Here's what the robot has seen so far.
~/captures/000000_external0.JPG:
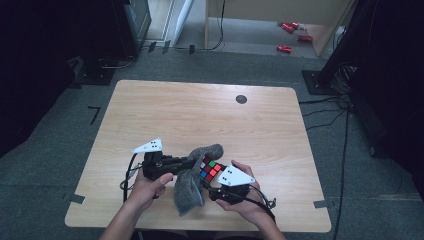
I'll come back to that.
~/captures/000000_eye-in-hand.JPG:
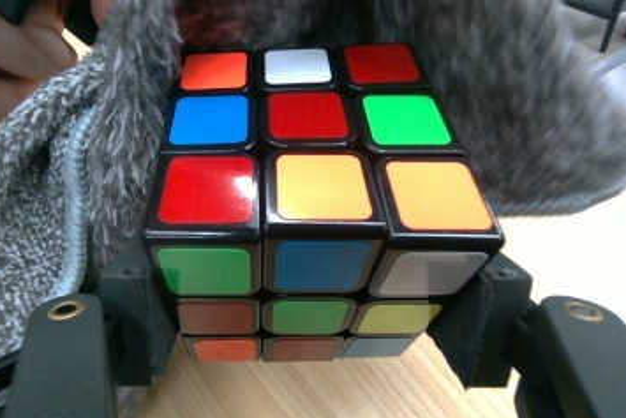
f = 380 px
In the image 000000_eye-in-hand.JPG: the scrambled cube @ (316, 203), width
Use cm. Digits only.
6.1
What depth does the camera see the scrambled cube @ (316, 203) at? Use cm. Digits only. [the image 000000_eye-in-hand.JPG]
6.8
